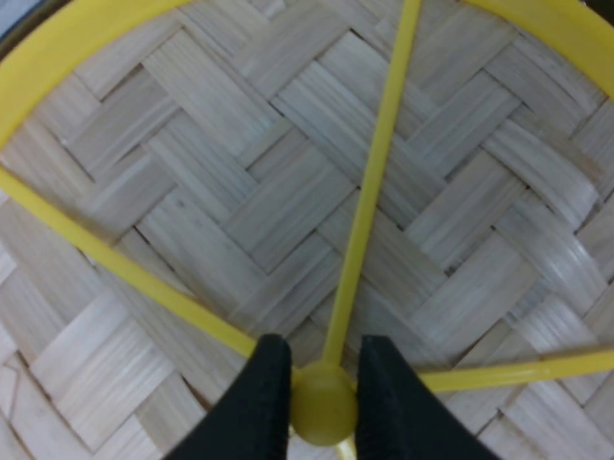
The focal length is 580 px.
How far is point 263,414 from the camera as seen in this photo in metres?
0.08

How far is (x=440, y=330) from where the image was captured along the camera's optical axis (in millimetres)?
129

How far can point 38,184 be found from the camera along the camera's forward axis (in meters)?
0.14

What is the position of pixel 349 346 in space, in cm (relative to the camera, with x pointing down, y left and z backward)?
(2.6, -1.0, -12.9)

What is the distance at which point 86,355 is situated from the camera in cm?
13.2

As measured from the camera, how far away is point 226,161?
0.14 meters

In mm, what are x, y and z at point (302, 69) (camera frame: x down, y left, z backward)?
(-38, 1, -138)

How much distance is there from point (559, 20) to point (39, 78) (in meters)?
0.13

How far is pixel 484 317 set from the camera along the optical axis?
0.13m

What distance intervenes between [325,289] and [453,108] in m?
0.05

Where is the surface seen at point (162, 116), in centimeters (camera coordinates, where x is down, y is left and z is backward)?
(-2.7, 3.5, -13.9)

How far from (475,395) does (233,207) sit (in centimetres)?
6.9

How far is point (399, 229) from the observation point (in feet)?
0.43

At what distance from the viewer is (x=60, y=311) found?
13.4cm

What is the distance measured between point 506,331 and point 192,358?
71 mm

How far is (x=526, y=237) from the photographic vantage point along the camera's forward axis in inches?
5.22

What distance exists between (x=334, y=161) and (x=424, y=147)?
21mm

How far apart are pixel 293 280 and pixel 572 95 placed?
0.260 ft
